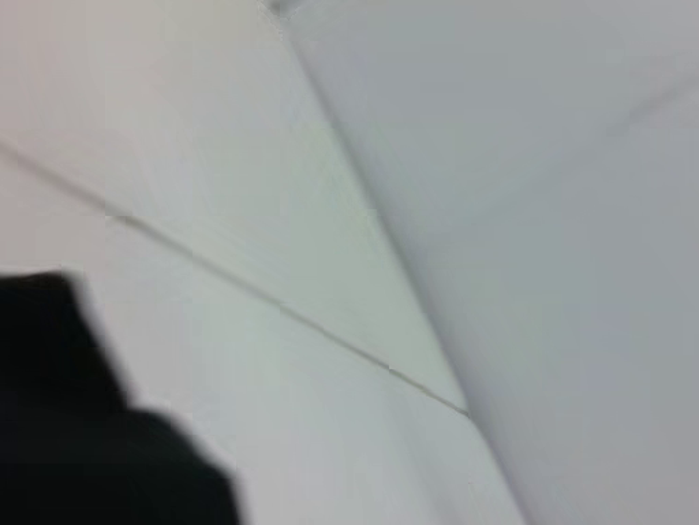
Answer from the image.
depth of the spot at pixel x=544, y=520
Around 0.716 m.
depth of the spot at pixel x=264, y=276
Around 0.495 m.
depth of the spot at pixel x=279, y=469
Around 0.373 m.
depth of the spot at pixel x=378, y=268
Around 0.767 m.
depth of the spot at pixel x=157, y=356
Around 0.336 m.
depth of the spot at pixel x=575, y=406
Around 0.735 m.
